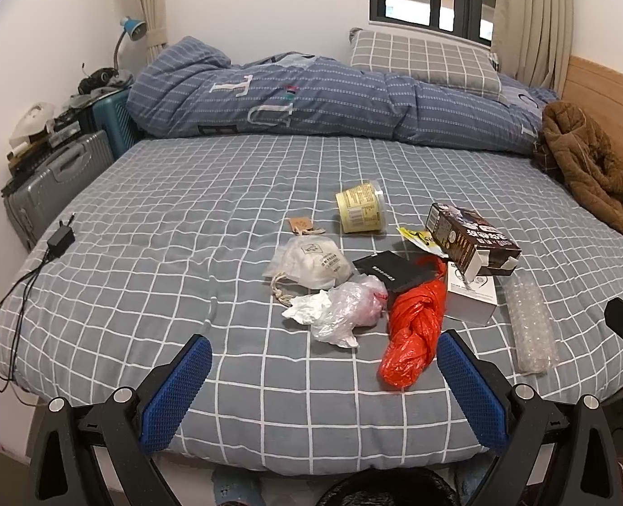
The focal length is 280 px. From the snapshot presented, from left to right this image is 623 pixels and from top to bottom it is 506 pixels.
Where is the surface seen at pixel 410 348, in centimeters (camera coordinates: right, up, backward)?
(9.5, -9.2, -24.4)

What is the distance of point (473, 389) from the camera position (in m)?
0.072

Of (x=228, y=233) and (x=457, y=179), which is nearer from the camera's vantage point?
(x=228, y=233)

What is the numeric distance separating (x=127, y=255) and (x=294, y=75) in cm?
71.3

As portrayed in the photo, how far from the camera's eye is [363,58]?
856 mm

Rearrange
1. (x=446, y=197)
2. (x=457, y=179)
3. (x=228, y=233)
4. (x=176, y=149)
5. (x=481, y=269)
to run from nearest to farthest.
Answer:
(x=481, y=269)
(x=228, y=233)
(x=446, y=197)
(x=457, y=179)
(x=176, y=149)

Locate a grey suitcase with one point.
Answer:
(51,182)

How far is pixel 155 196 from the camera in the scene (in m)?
0.564

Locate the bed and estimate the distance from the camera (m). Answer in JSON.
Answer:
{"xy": [154, 254], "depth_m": 0.405}

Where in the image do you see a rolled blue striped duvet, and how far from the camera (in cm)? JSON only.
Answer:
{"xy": [326, 101], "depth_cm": 75.3}

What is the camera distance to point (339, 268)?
1.157 ft

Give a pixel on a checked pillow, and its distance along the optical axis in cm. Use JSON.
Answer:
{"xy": [421, 62], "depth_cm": 81.2}

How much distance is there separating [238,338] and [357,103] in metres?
0.740

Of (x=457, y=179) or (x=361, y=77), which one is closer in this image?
(x=457, y=179)

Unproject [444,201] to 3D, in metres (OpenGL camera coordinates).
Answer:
(0.282, 0.111, -0.536)

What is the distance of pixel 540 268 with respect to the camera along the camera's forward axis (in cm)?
37.6

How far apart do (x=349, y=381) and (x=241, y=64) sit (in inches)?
52.26

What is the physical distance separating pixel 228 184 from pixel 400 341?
19.77 inches

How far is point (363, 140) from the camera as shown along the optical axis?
2.674 feet

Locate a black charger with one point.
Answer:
[61, 237]

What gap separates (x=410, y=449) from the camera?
21.4 centimetres

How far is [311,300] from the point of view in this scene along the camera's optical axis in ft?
1.065

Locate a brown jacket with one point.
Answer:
(597, 173)
